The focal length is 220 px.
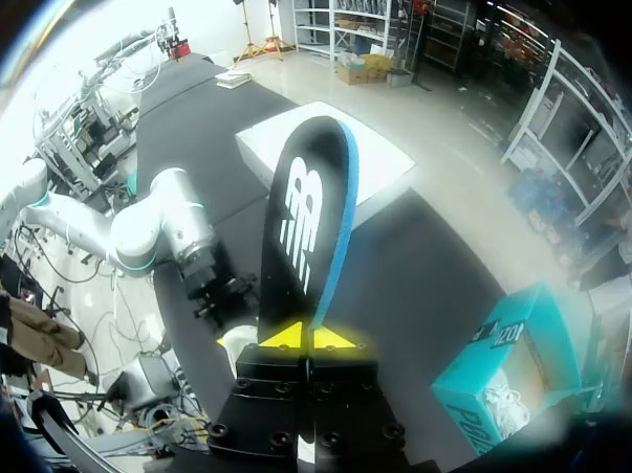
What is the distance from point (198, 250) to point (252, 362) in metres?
0.337

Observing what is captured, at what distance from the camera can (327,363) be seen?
2.92 inches

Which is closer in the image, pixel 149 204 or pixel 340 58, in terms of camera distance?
pixel 149 204

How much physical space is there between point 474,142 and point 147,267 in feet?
9.615

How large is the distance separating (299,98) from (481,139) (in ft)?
7.559

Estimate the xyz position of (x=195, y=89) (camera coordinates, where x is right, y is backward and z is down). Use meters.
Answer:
(-0.744, -1.006, -0.931)

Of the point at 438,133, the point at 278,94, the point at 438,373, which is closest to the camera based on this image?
the point at 438,373

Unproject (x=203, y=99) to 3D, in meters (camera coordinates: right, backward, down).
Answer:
(-0.582, -0.892, -0.725)

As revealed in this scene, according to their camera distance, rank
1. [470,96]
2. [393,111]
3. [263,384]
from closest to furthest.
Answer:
[263,384] < [393,111] < [470,96]

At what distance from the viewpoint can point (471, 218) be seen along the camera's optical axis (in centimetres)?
144.6

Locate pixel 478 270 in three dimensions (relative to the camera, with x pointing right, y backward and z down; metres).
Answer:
(0.398, -0.431, 0.079)

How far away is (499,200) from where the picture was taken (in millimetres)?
1527

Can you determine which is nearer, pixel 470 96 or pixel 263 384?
pixel 263 384

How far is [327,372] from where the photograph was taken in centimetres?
7.2

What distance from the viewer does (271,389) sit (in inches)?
2.64

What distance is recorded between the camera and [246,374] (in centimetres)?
7.2

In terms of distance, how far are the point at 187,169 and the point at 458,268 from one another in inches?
32.92

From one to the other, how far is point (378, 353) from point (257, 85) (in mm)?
1216

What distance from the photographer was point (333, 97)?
2288 millimetres

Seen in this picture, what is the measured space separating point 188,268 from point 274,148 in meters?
0.327

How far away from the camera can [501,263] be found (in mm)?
1249

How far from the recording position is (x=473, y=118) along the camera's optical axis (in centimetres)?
219.9

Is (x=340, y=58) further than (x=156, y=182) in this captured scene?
Yes
